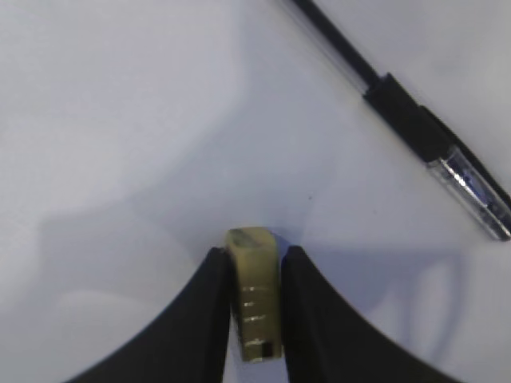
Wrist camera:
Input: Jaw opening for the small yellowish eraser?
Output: about 1.1 centimeters
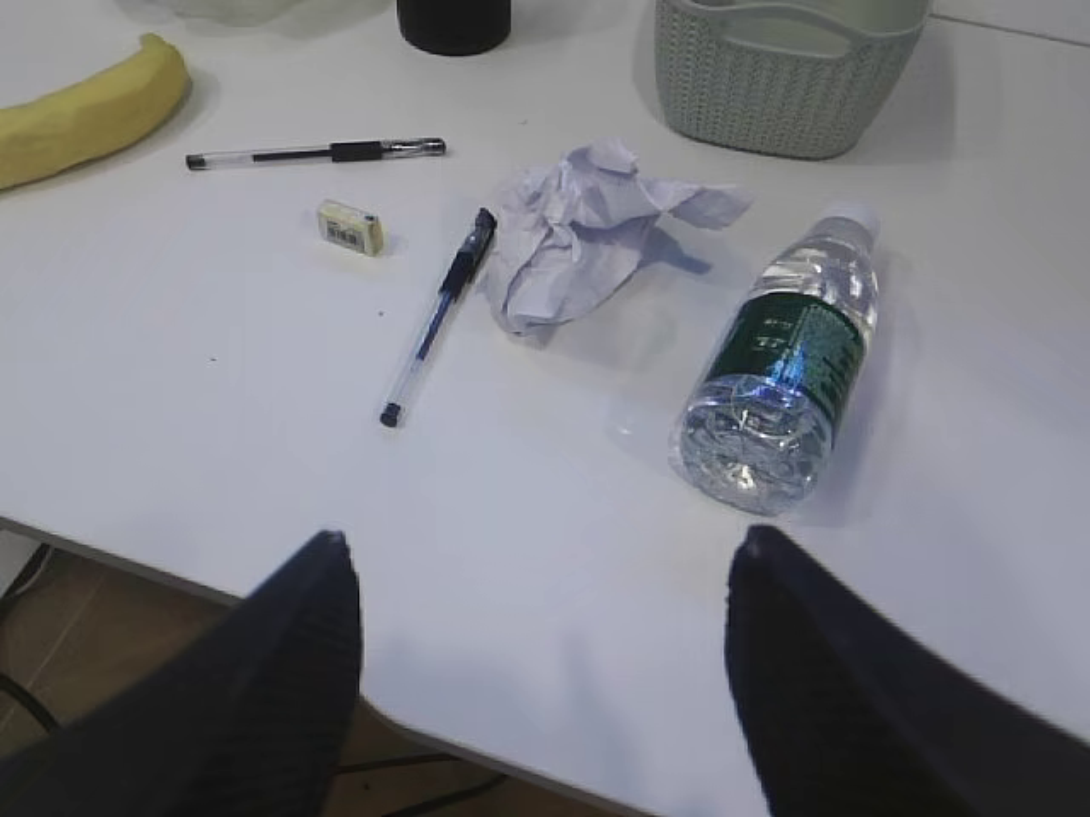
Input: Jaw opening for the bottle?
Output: about 5.8 centimeters
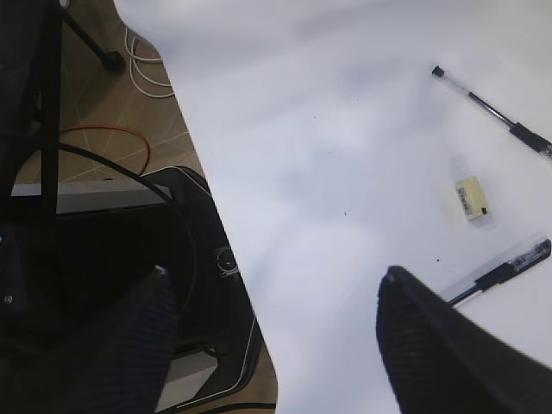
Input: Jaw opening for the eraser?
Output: about 2.1 centimeters
